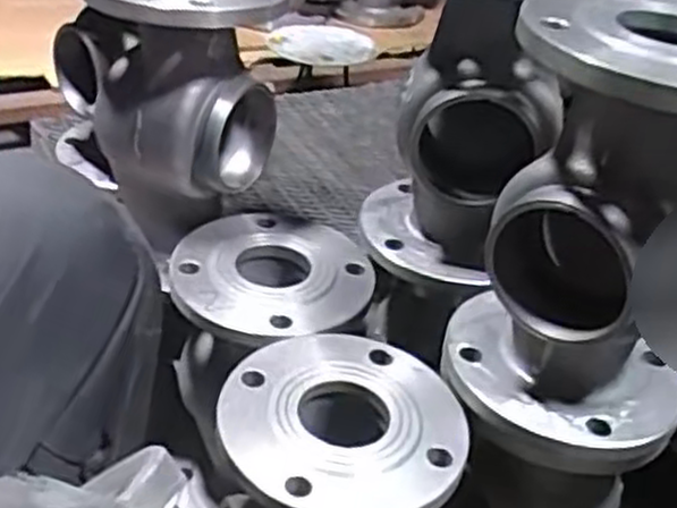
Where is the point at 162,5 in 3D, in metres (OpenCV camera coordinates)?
(-0.140, -0.198, 0.696)

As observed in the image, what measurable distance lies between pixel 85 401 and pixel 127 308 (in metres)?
0.046

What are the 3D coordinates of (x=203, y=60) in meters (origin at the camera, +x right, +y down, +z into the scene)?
(-0.114, -0.163, 0.741)

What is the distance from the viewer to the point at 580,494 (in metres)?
0.725

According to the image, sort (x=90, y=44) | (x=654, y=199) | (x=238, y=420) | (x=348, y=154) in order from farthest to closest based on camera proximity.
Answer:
(x=348, y=154) > (x=90, y=44) > (x=238, y=420) > (x=654, y=199)

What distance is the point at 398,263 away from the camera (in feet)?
2.538

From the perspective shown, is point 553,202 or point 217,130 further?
point 217,130

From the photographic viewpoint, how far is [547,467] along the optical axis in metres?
0.720

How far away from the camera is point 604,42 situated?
1.721 ft

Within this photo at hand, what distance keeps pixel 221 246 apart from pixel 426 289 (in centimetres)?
18.5

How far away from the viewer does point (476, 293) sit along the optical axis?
2.496ft

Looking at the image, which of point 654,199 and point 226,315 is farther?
point 226,315

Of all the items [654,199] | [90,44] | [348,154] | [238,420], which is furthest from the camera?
[348,154]

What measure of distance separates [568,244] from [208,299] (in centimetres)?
29.2

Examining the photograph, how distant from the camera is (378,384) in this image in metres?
0.671

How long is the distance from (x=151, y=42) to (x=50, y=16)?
1045 mm

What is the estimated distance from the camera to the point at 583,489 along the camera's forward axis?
72.1 cm

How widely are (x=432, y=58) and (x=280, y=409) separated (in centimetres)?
30.9

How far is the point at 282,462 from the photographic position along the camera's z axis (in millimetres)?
598

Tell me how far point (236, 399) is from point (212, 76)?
0.924 ft

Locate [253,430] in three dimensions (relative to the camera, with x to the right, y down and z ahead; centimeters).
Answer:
(-5.9, 12.1, 61.8)

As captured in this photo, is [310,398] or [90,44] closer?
[310,398]

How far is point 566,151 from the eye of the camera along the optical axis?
23.19 inches
